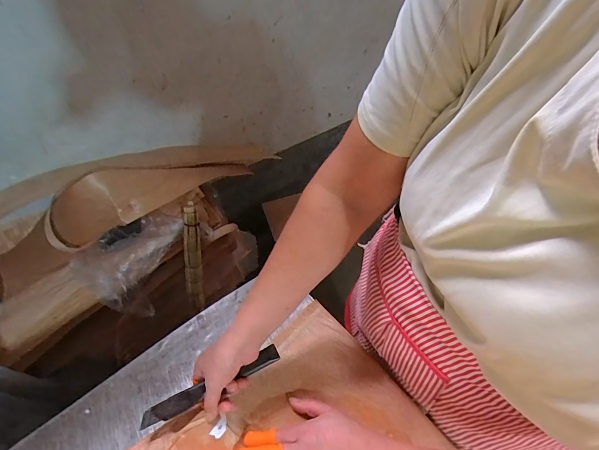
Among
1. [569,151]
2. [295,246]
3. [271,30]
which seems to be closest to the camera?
[569,151]

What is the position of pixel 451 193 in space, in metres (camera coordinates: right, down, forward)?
(0.104, -0.021, 0.226)

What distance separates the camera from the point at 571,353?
0.18m

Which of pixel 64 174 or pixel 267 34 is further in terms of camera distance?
pixel 267 34

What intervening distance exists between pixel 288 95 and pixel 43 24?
28.35 inches

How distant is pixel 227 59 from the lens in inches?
39.60

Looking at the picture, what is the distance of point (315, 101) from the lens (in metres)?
1.33

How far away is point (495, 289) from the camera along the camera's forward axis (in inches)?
8.29

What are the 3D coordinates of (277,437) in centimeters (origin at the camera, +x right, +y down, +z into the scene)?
(-2.6, 25.4, 39.5)

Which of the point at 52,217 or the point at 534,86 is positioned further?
the point at 52,217

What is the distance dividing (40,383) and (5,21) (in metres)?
0.85

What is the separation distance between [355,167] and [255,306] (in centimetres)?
19.1

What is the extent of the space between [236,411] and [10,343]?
68.7cm

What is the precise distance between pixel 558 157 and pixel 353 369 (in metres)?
0.40

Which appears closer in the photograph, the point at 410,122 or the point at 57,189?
the point at 410,122

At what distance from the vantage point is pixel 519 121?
0.19m

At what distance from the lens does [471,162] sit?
0.21 m

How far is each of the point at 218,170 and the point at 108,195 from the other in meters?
0.32

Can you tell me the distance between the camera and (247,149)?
124.3 cm

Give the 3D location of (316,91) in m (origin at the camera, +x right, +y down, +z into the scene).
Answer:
(0.066, -0.525, 1.304)

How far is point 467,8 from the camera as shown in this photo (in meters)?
0.19

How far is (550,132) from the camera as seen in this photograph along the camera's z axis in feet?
0.53

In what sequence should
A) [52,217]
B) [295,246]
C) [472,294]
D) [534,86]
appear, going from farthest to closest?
[52,217]
[295,246]
[472,294]
[534,86]
